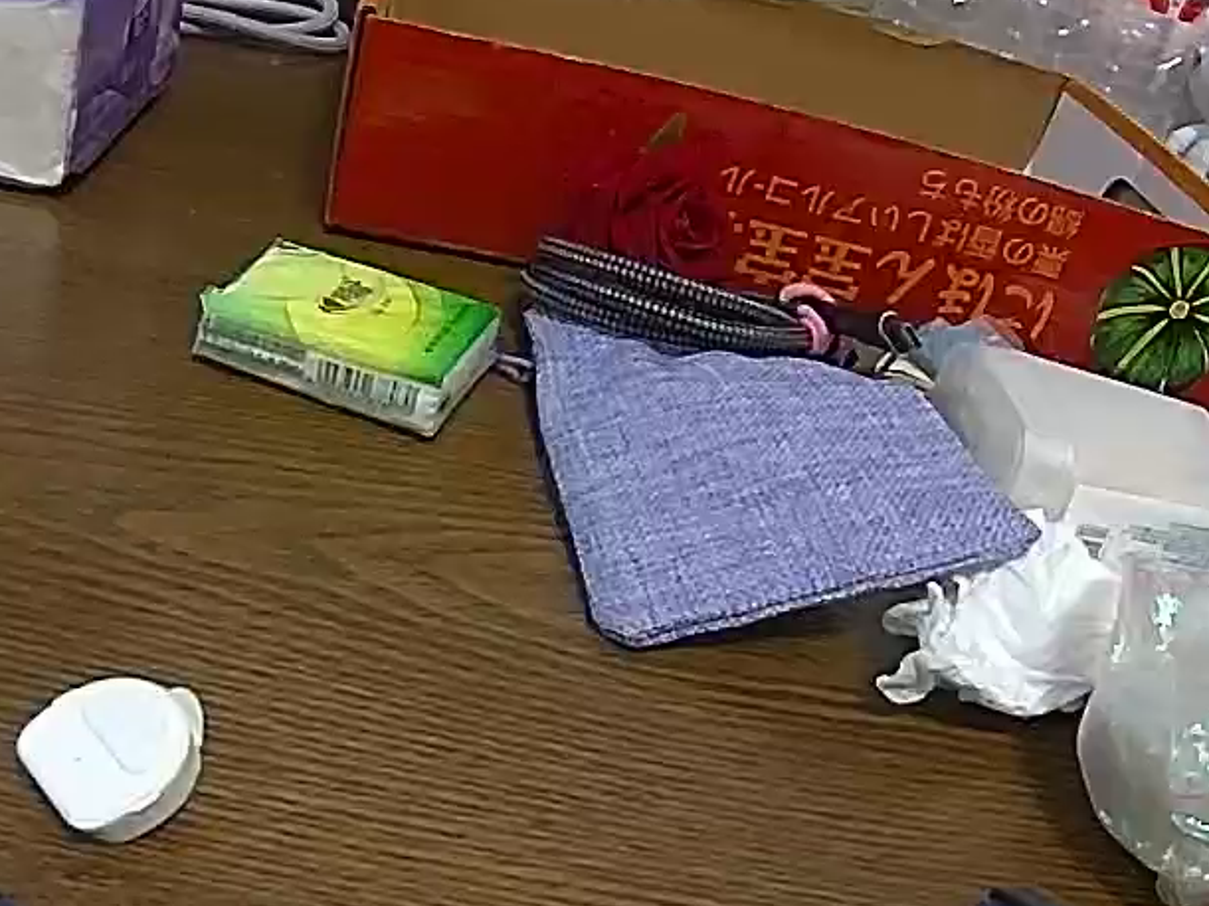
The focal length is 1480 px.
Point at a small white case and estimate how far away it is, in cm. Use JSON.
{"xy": [115, 756], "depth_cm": 23.2}
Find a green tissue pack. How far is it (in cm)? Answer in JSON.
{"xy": [349, 331], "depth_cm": 35.7}
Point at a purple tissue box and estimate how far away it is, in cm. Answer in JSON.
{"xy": [2, 44], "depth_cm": 41.5}
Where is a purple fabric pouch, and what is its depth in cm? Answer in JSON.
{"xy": [744, 479], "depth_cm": 33.4}
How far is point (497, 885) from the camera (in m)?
0.244
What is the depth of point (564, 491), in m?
0.343
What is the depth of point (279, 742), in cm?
26.2
